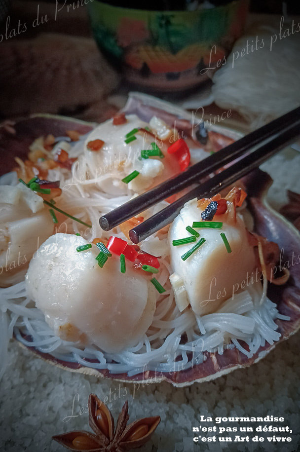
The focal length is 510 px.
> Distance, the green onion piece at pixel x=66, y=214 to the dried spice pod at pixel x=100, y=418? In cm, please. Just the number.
6.8
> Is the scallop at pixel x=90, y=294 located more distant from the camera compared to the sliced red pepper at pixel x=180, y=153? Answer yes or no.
no
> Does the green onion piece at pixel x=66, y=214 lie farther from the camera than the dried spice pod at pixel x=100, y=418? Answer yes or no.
yes
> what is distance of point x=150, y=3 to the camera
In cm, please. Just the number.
23.7
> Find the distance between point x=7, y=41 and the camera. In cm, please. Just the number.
25.5
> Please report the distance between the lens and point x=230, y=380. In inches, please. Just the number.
6.1
